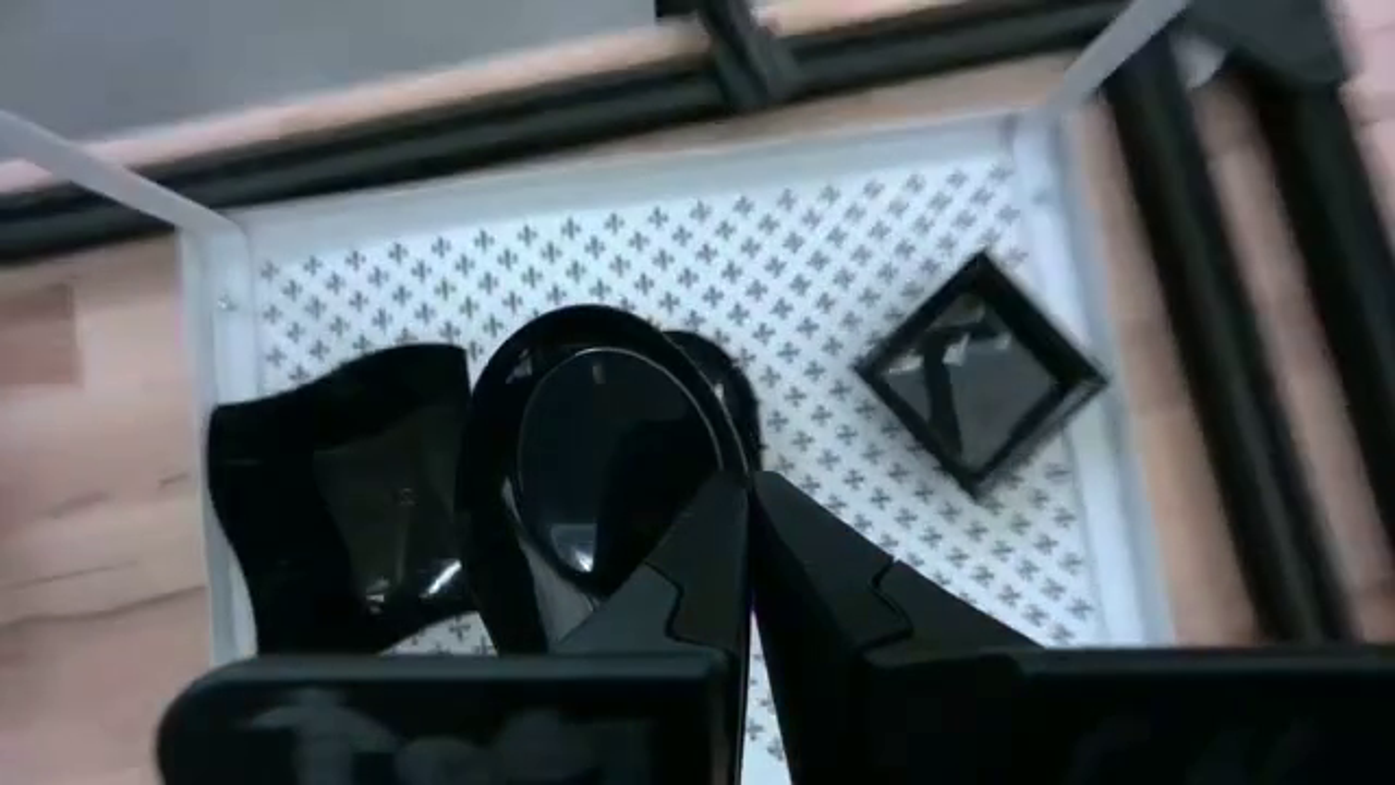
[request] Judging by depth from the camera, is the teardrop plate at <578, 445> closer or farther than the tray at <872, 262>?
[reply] closer
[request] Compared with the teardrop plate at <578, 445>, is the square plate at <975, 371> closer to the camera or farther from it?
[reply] farther
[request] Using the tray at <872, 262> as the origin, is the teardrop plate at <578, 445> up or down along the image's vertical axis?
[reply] down
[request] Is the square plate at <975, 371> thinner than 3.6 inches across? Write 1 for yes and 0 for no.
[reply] 1
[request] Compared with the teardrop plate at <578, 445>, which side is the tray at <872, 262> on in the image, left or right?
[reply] right
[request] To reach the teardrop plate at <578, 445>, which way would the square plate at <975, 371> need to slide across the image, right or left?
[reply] left
